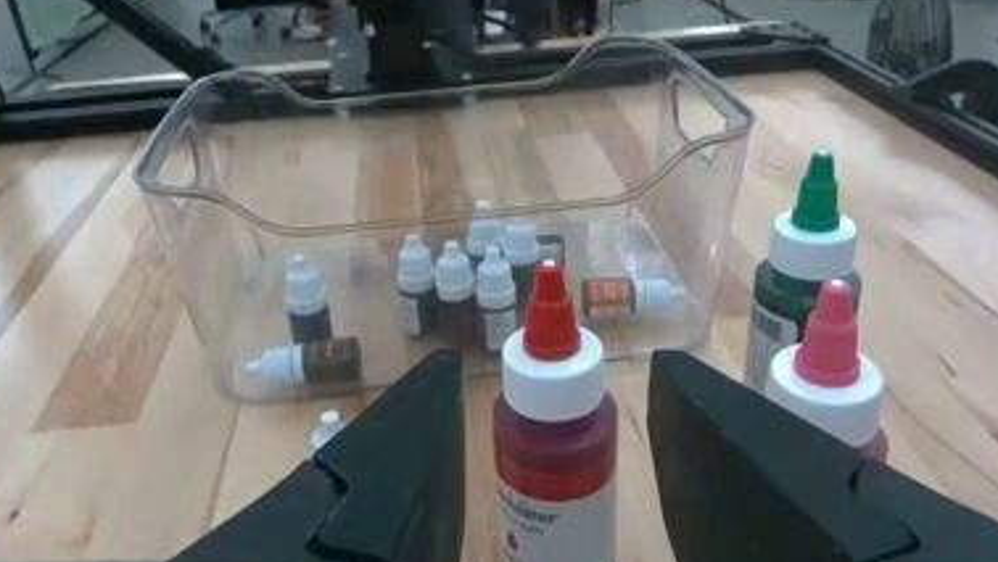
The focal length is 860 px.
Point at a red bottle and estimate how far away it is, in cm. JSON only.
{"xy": [558, 412], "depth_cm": 22.0}
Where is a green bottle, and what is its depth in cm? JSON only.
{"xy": [809, 244], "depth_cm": 27.5}
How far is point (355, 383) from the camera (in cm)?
36.7
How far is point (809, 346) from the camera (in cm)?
21.0
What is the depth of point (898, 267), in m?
0.440
